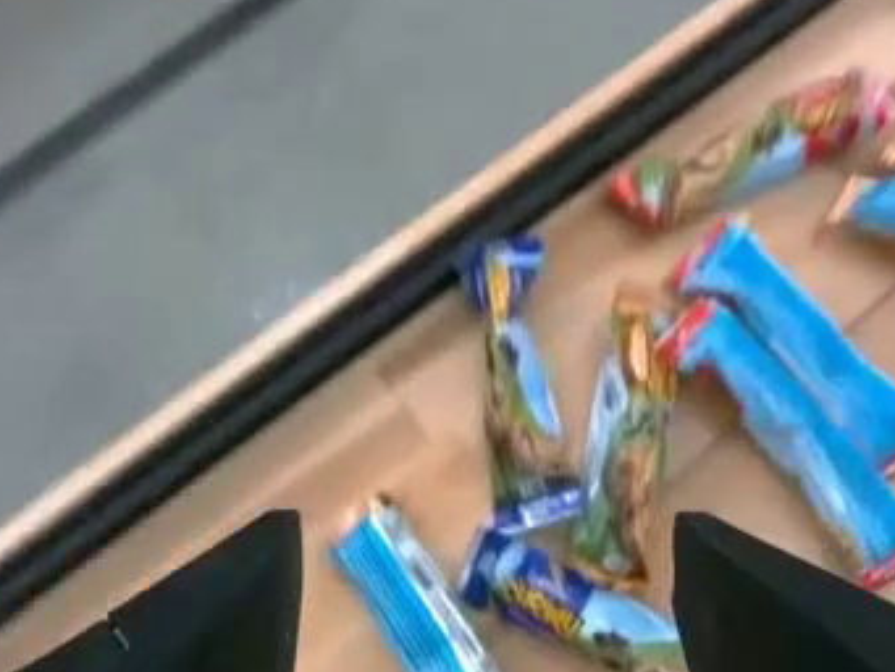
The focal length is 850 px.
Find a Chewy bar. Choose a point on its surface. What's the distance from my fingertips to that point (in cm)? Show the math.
Where the fingertips would meet: at (487, 547), depth ≈ 11.0 cm
Chewy bar: at (707, 342), depth ≈ 35.1 cm
Forward = object depth - fingertip depth = 35.1 - 11.0 = 24.1 cm
Right of the fingertips ≈ 11.3 cm
Down from the fingertips ≈ -4.2 cm
Distance = √(forward² + right² + down²) = √(24.1² + 11.3² + (-4.2)²) = 26.9 cm
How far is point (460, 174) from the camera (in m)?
1.421
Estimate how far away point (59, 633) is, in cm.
38.1
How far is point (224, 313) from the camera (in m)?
1.409
